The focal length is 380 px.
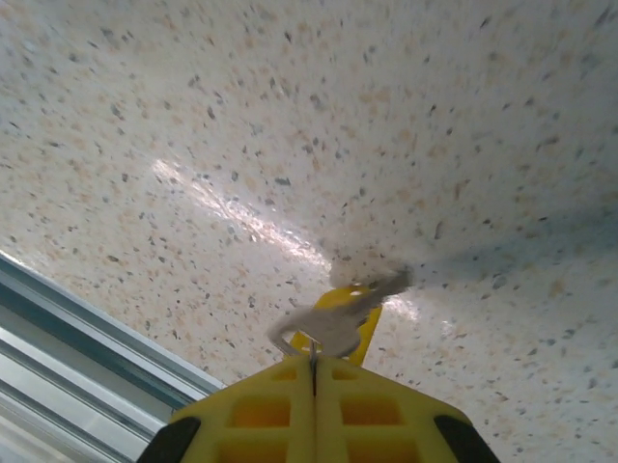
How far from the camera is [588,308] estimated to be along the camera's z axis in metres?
0.12

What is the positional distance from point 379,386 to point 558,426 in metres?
0.10

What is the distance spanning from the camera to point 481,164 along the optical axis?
113mm

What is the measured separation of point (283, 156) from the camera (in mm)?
127

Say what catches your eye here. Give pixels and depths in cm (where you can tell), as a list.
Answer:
- metal rail (58,318): 20.0 cm
- yellow-headed key (333,323)

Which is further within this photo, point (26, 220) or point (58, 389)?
point (58, 389)

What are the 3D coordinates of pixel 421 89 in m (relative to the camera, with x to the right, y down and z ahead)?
(0.033, -0.043, 0.110)

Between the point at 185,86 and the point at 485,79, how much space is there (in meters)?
0.09

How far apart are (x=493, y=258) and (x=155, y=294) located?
13.2cm

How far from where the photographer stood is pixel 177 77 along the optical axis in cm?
12.8

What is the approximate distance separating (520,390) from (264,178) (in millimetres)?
117

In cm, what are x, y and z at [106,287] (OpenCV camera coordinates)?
(-9.0, 2.3, 16.7)

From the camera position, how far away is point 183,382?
190 mm

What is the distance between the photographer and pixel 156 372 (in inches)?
7.63

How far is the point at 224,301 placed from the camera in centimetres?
15.2

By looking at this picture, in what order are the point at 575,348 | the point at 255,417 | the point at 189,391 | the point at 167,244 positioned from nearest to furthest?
the point at 255,417, the point at 575,348, the point at 167,244, the point at 189,391

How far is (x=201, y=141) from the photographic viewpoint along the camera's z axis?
0.436ft

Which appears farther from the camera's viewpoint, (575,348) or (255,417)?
(575,348)
